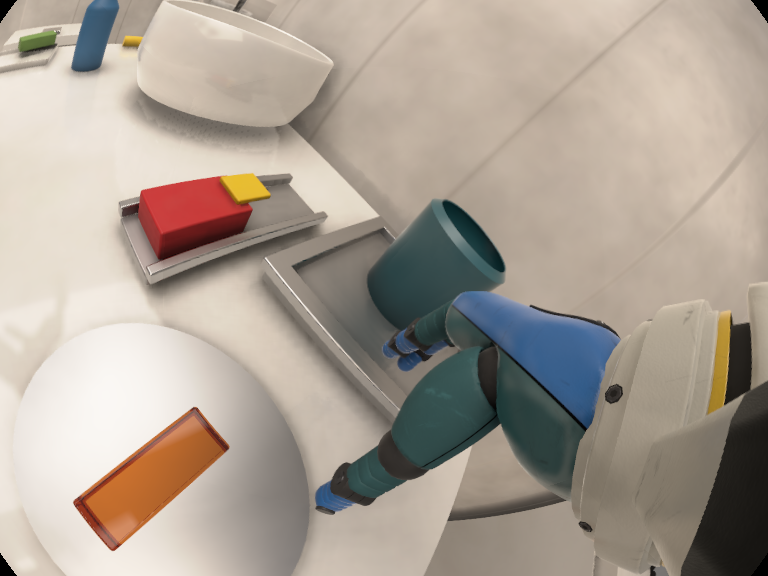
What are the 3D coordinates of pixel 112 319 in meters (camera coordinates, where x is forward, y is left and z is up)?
(0.129, 0.187, -0.022)

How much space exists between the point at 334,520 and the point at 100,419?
0.165 meters

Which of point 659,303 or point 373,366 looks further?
point 659,303

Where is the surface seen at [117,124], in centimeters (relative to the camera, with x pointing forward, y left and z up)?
(19.5, 33.6, 20.6)

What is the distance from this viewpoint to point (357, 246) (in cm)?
34.5

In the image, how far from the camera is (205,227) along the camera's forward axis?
18.5 centimetres

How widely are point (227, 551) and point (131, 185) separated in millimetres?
310

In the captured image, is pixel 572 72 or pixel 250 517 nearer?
pixel 250 517

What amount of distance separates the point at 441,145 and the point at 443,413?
1.500 ft

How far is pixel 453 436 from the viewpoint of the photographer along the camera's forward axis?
7.7 cm

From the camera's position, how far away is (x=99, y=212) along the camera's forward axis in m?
0.149

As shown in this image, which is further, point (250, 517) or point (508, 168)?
point (508, 168)

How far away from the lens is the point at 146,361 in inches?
4.82

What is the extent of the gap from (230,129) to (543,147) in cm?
49.3

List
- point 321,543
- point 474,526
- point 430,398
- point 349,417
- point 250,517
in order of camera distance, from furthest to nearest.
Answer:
point 474,526 > point 349,417 > point 321,543 > point 250,517 > point 430,398

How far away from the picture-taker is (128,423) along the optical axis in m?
0.095

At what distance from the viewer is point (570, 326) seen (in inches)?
2.44

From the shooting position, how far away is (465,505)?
77.3 centimetres

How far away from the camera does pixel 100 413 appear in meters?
0.085

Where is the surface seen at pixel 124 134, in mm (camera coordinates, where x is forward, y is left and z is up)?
(199, 314, 186)

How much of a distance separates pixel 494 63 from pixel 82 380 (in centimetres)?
60.1

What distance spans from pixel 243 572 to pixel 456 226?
37.6 cm

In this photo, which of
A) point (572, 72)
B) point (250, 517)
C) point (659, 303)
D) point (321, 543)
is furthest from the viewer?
point (659, 303)
